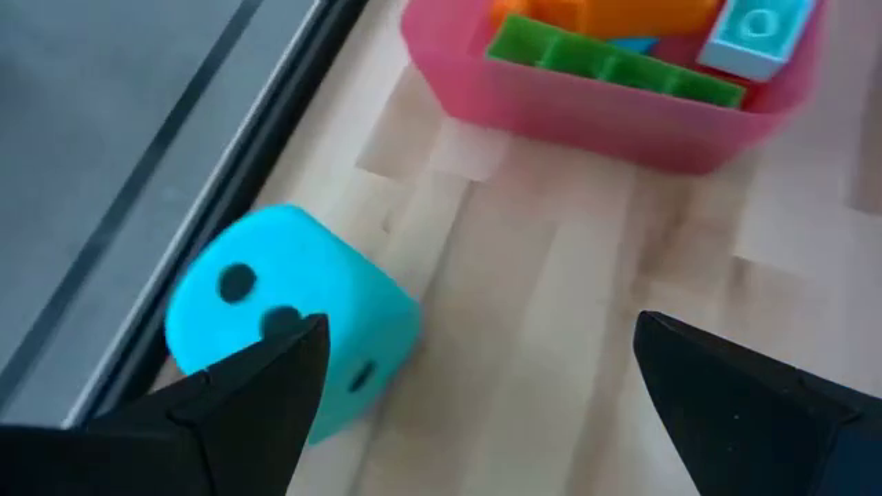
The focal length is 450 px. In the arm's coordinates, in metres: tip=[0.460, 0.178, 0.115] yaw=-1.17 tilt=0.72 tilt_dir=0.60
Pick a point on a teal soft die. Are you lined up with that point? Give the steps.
Teal soft die: at (277, 273)
Where the gripper would land if lowered vertically: (509, 374)
Gap right in the image ~ -0.086 m
Gap up in the image ~ 0.033 m
Image right, in the arm's axes = (cos(yaw), sin(yaw)) = (cos(-1.17), sin(-1.17)) = (0.390, -0.921)
Image up, in the arm's axes = (-sin(yaw), cos(yaw)) = (0.921, 0.390)
Move = gap right * image right + gap up * image up = -0.086 * (0.390, -0.921) + 0.033 * (0.921, 0.390) = (-0.003, 0.092) m
Target = tip + move = (0.460, 0.178) + (-0.003, 0.092) = (0.457, 0.270) m
Distance to move = sqrt((-0.003)**2 + 0.092**2) = 0.092 m
Lined up (within 0.02 m)? 0.092 >= 0.02, so no
